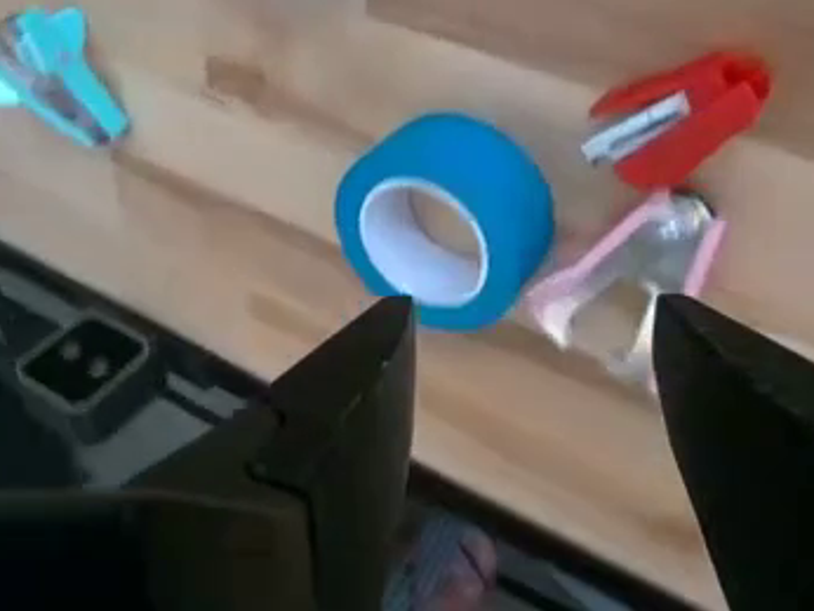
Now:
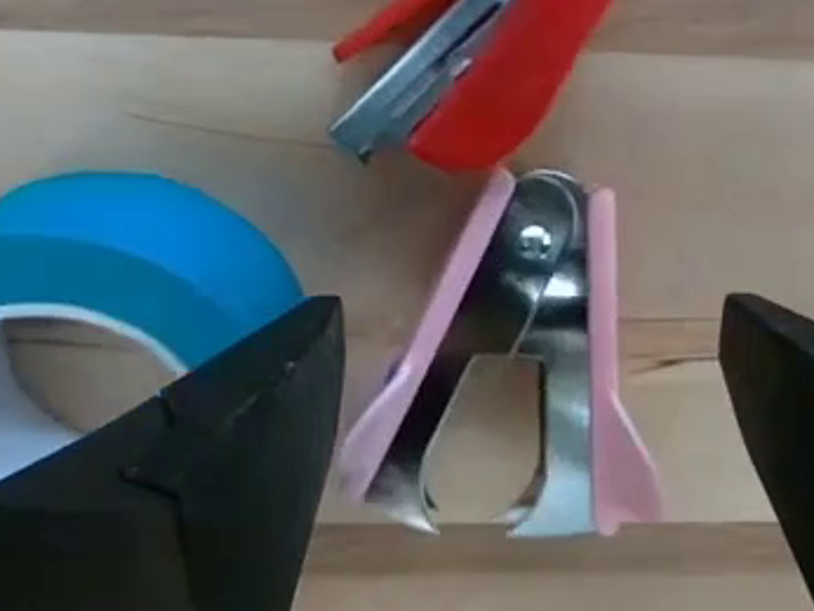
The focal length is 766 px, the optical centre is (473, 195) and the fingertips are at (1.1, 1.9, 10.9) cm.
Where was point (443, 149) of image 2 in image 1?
[632, 175]
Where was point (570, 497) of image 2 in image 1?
[635, 360]
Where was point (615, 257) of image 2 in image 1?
[711, 256]
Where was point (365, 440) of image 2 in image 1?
[549, 290]
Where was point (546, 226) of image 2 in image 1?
[680, 224]
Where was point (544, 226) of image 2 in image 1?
[679, 224]
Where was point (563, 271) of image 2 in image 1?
[684, 247]
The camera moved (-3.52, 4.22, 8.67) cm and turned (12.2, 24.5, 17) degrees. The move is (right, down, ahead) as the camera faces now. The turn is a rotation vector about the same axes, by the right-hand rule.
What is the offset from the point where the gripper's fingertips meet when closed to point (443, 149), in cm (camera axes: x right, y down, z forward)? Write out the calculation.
In image 1: (632, 175)
Lens distortion: small
Without the rotation = (632, 175) rotated by (-12.2, -24.5, -17) degrees = (315, 343)
Shift in y = 343 - 149 = 194 px
Pixels from centre = 343 - 195 = 148 px
Depth = (focal length × move down - pixels from centre × move ahead) / shift = (766 × 4.22 - 148 × 8.67) / 194 = (3232.52 - 1283.16) / 194 = 1949.36 / 194 = 10.0 cm
Right of the camera = (x - centre x) × depth / focal length = (443 - 473) × 10.0 / 766 = -0.4 cm
Down from the camera = (y - centre y) × depth / focal length = (149 - 195) × 10.0 / 766 = -0.6 cm
From the fingertips = (right, down, depth) - fingertips = (-0.4, -0.6, 10.0) - (1.1, 1.9, 10.9) = (-1.5, -2.5, -0.9) cm
Between the fingers? no
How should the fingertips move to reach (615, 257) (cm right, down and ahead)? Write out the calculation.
In image 1: (711, 256)
Lens distortion: small
Without the rotation = (711, 256) rotated by (-12.2, -24.5, -17) degrees = (413, 395)
Shift in x = 413 - 615 = -202 px
Pixels from centre = 413 - 473 = -60 px
Depth = (focal length × move right - pixels from centre × move ahead) / shift = (766 × (-3.52) - (-60) × 8.67) / (-202) = (-2696.32 - (-520.2)) / (-202) = -2176.12 / (-202) = 10.8 cm
Right of the camera = (x - centre x) × depth / focal length = (615 - 473) × 10.8 / 766 = 2.0 cm
Down from the camera = (y - centre y) × depth / focal length = (257 - 195) × 10.8 / 766 = 0.9 cm
From the fingertips = (right, down, depth) - fingertips = (2.0, 0.9, 10.8) - (1.1, 1.9, 10.9) = (0.9, -1.0, -0.1) cm
Between the fingers? yes
